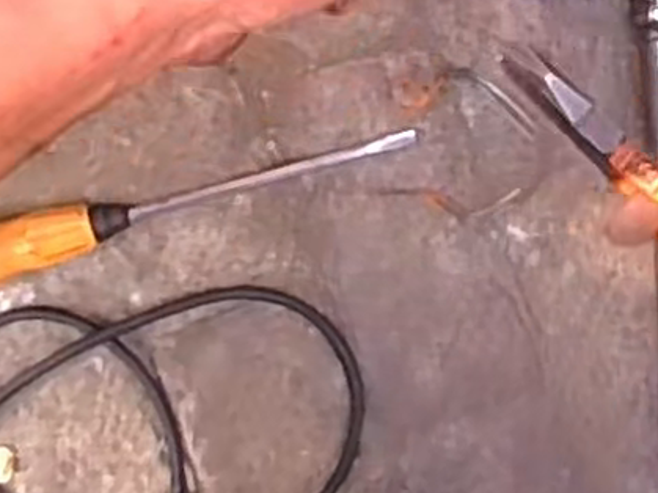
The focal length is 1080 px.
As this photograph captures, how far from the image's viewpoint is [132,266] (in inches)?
22.98

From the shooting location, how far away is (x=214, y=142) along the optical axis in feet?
1.866

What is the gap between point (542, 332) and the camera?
0.598m

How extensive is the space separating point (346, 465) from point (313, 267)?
0.348 feet

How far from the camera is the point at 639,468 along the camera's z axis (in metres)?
0.614

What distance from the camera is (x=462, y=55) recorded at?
576 mm

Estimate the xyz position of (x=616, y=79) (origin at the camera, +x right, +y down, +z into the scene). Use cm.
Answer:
(16.0, -9.3, 58.5)

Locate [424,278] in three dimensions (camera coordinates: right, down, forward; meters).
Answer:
(0.052, 0.017, 0.580)

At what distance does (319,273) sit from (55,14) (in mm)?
319

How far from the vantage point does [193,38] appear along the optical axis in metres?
0.323

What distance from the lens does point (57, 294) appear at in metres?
0.583

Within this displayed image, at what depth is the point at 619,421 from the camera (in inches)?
24.01

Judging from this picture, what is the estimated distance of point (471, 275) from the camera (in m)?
0.583

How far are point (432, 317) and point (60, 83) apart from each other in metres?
0.327

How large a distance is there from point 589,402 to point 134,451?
0.818 ft

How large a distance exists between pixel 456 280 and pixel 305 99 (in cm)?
12.6

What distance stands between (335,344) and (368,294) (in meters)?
0.032

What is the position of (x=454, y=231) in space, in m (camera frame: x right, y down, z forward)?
(0.068, -0.008, 0.583)
